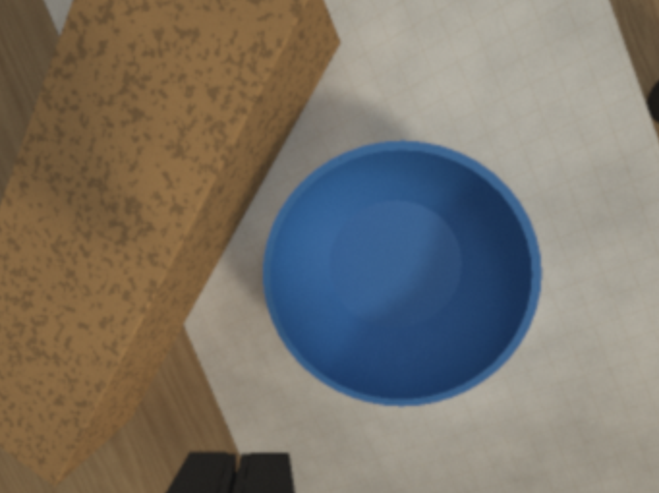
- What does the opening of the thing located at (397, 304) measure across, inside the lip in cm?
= 9.6
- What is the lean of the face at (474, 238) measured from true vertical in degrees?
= 44
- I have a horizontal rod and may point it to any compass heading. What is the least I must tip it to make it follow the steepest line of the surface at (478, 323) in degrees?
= 55
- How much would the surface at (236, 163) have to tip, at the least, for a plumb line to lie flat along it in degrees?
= 0
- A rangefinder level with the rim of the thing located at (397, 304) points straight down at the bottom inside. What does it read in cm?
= 3.3
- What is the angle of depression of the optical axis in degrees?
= 78
